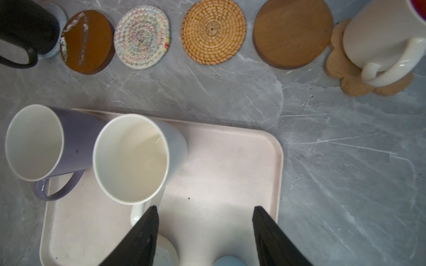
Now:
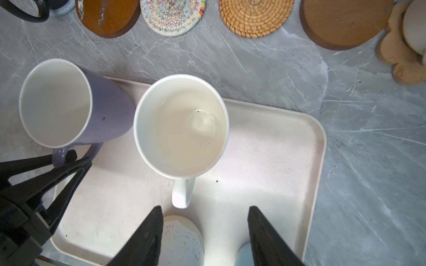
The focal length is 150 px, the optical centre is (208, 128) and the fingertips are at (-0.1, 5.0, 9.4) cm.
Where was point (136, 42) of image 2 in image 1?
[113, 76]
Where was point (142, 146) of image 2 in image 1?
[101, 178]
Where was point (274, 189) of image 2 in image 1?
[241, 202]
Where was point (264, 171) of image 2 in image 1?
[231, 186]
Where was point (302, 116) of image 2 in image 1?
[261, 133]
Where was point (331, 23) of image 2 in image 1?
[279, 47]
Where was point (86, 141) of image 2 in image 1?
[64, 172]
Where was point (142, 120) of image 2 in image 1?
[102, 154]
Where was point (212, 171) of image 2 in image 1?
[184, 189]
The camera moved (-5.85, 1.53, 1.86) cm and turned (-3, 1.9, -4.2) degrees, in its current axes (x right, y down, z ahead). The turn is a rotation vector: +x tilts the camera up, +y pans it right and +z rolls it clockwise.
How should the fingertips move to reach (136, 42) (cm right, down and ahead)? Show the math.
In image 1: (113, 76)
Lens distortion: small
Without the rotation = (113, 76) rotated by (3, -1.9, 4.2) degrees = (108, 58)
Disparity in x = 108 − 136 = -28 px
Pixels from centre = 108 − 208 = -100 px
Depth = (focal length × move right − pixels from centre × move ahead) / disparity = (150 × (-5.85) − (-100) × 1.86) / (-28) = (-877.5 − (-186)) / (-28) = -691.5 / (-28) = 24.7 cm
Right of the camera ≈ -11.8 cm
Down from the camera ≈ -13.4 cm
Offset = (right, down, depth) − fingertips = (-11.8, -13.4, 24.7) − (-0.1, 5.0, 9.4) = (-11.7, -18.4, 15.3) cm
Would closing now pinch that exact spot? no
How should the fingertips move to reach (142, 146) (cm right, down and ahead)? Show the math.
In image 1: (101, 178)
Lens distortion: small
Without the rotation = (101, 178) rotated by (3, -1.9, 4.2) degrees = (92, 162)
Disparity in x = 92 − 142 = -50 px
Pixels from centre = 92 − 208 = -116 px
Depth = (focal length × move right − pixels from centre × move ahead) / disparity = (150 × (-5.85) − (-116) × 1.86) / (-50) = (-877.5 − (-215.76)) / (-50) = -661.74 / (-50) = 13.2 cm
Right of the camera = (x − centre x) × depth / focal length = (142 − 208) × 13.2 / 150 = -5.8 cm
Down from the camera = (y − centre y) × depth / focal length = (146 − 128) × 13.2 / 150 = 1.6 cm
Offset = (right, down, depth) − fingertips = (-5.8, 1.6, 13.2) − (-0.1, 5.0, 9.4) = (-5.7, -3.4, 3.8) cm
Would closing now pinch that exact spot? no
